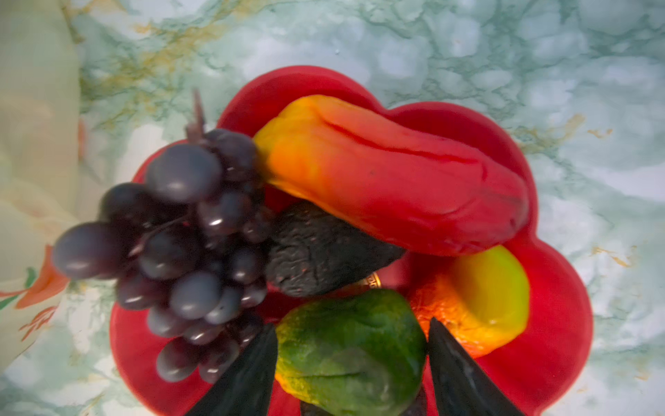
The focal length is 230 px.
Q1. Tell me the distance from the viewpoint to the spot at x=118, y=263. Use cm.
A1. Around 8.3 cm.

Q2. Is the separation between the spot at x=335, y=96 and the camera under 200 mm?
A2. yes

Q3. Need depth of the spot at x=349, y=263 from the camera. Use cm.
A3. 12.1 cm, roughly.

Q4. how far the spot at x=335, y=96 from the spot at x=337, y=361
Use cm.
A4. Estimated: 10.8 cm.

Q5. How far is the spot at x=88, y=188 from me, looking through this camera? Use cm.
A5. Depth: 18.0 cm.

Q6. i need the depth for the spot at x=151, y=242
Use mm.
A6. 85 mm.

